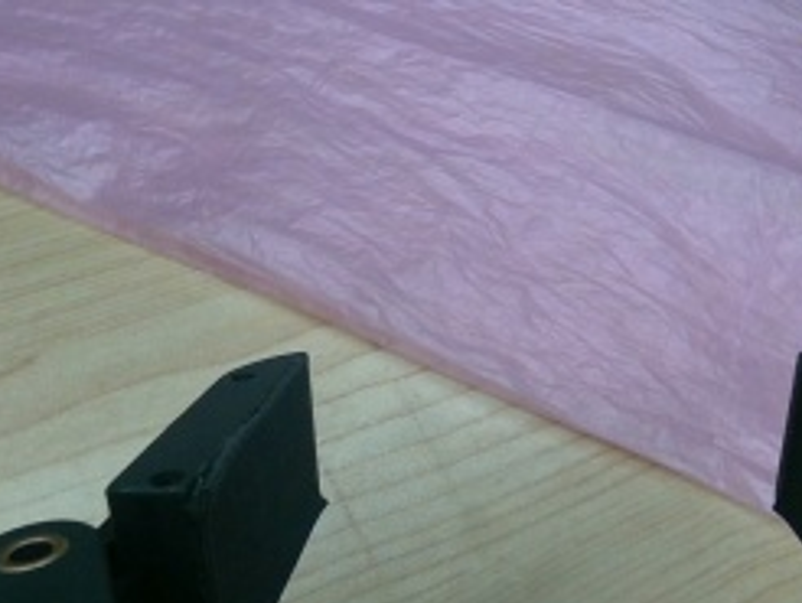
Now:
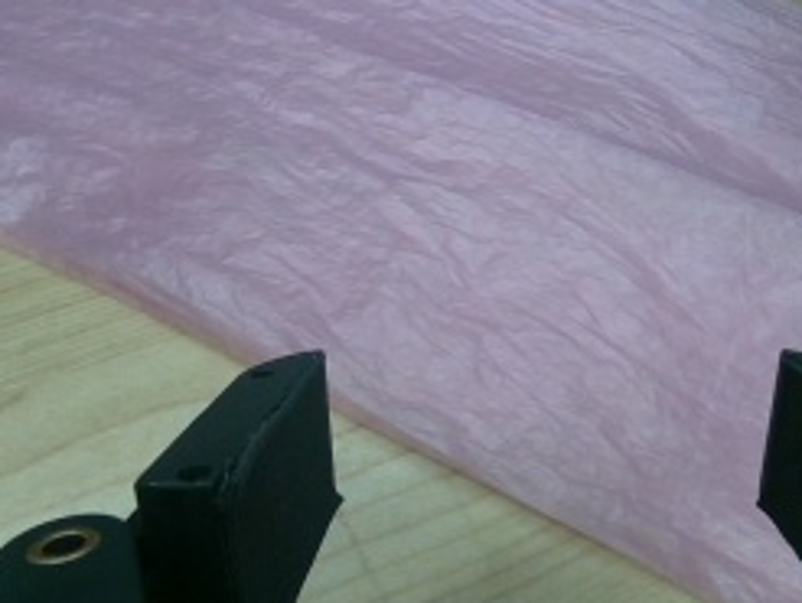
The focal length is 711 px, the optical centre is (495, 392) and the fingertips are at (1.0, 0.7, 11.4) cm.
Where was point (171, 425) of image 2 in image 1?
[172, 390]
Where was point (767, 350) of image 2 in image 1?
[783, 295]
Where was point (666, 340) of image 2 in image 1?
[693, 287]
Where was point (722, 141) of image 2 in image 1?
[726, 114]
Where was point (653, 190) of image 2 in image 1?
[670, 157]
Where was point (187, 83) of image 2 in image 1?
[242, 69]
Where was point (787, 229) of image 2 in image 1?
[792, 189]
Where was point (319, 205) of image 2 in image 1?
[370, 176]
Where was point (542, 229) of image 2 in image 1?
[573, 194]
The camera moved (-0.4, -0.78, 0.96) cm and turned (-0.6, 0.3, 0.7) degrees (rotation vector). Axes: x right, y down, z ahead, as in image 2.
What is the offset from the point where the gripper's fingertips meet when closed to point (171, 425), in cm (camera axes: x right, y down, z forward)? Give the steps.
In image 1: (172, 390)
Lens distortion: small
Corrected for the turn = (172, 390) rotated by (0.6, -0.3, -0.7) degrees = (167, 387)
Shift in y = 387 - 425 = -38 px
Pixels from centre = 387 - 392 = -5 px
Depth = (focal length · move down - pixels from centre · move ahead) / shift = (711 · (-0.78) - (-5) · 0.96) / (-38) = (-554.58 - (-4.8)) / (-38) = -549.78 / (-38) = 14.5 cm
Right of the camera = (x - centre x) · depth / focal length = (171 - 495) · 14.5 / 711 = -6.6 cm
Down from the camera = (y - centre y) · depth / focal length = (425 - 392) · 14.5 / 711 = 0.7 cm
From the fingertips = (right, down, depth) - fingertips = (-6.6, 0.7, 14.5) - (1.0, 0.7, 11.4) = (-7.6, 0.0, 3.1) cm
Would closing now pinch that exact spot? no
